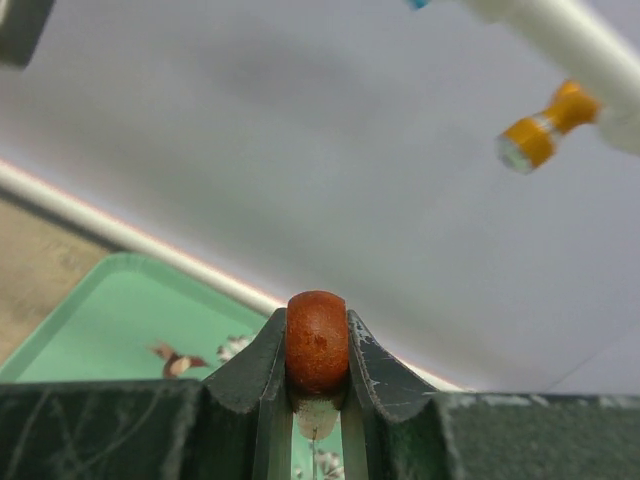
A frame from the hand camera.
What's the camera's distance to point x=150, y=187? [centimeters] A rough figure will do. About 47 cm from the camera.
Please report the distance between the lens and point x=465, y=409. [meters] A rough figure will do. 0.04 m or so.
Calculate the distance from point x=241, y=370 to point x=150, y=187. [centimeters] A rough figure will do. About 42 cm, straight-line.
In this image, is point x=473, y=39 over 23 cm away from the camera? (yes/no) yes
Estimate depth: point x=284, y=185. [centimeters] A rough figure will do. 46 cm, roughly.
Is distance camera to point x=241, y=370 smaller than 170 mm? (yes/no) yes
